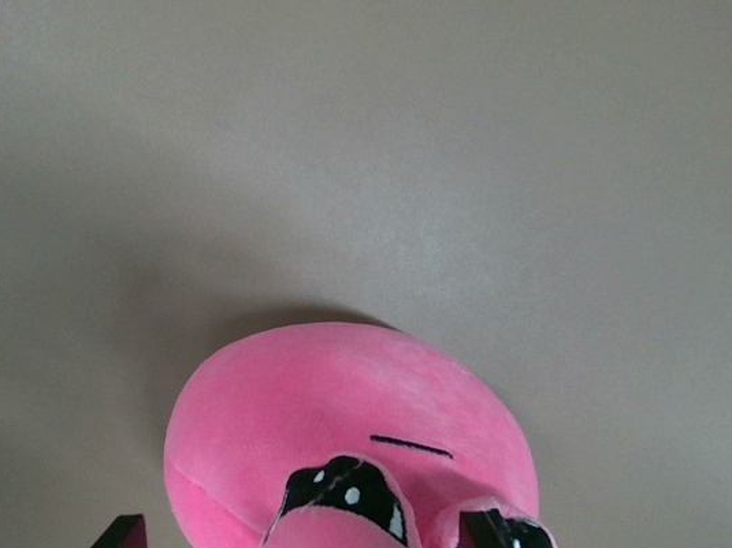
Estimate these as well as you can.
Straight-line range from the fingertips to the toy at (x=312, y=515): 17 millimeters.
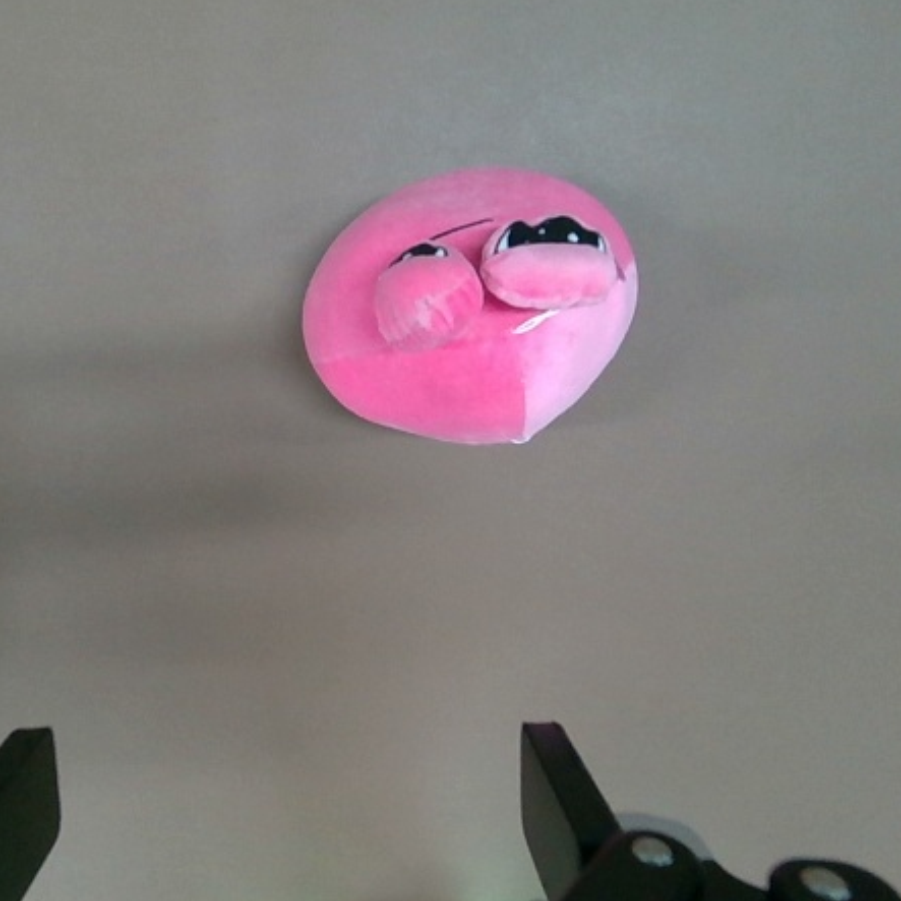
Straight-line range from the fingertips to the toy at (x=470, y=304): 216 millimeters.
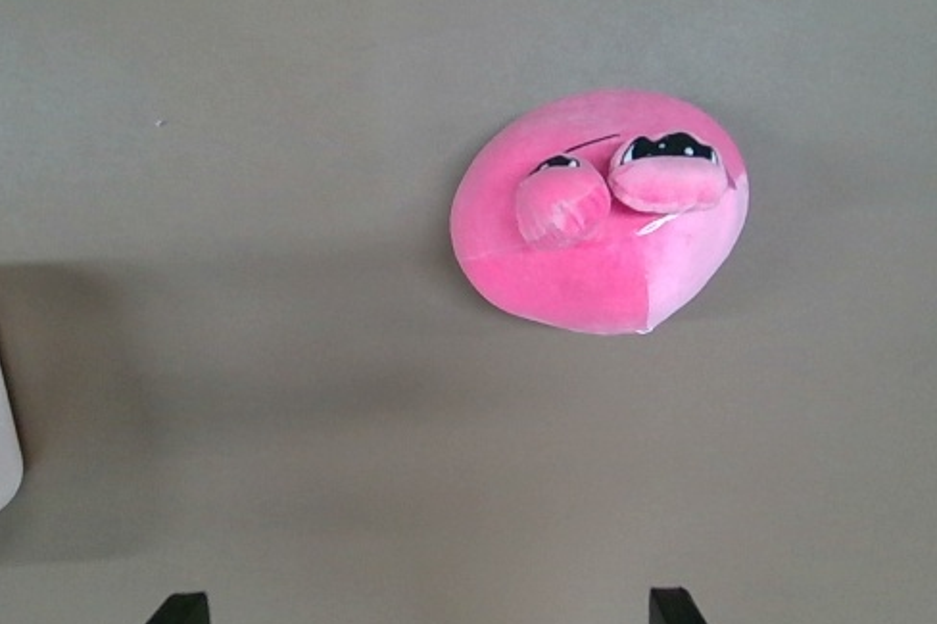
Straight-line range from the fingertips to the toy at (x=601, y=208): 240 millimeters.
